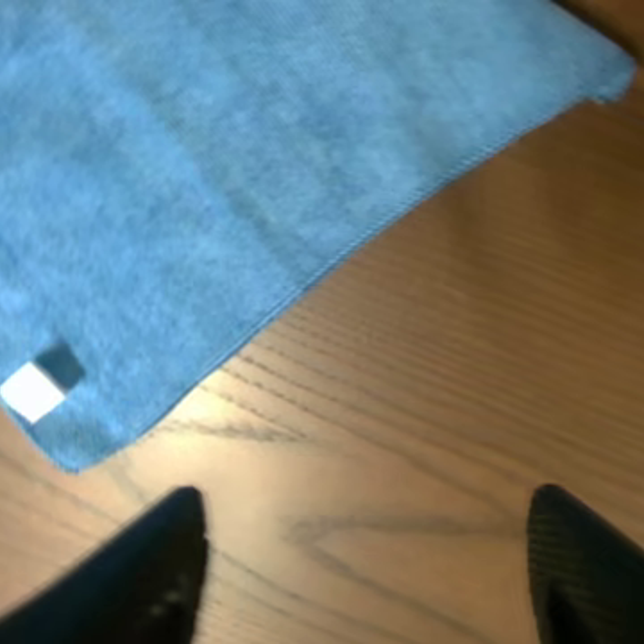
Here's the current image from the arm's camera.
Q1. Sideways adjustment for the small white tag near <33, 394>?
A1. Left by 14.5 cm

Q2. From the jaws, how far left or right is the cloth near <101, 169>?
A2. Left by 10.3 cm

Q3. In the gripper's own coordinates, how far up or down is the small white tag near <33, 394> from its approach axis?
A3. Down by 6.5 cm

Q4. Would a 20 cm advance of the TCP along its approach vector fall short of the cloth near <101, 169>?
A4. Nope

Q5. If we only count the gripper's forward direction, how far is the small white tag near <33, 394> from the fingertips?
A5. About 14.5 cm

